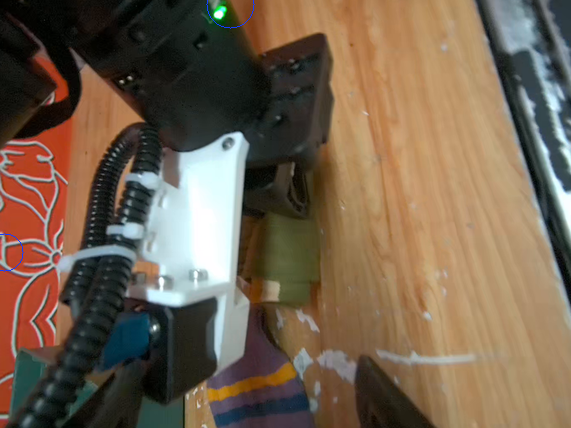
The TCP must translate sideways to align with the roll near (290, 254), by 30 millimeters to the right.
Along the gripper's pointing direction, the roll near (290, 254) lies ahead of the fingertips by 87 millimeters.
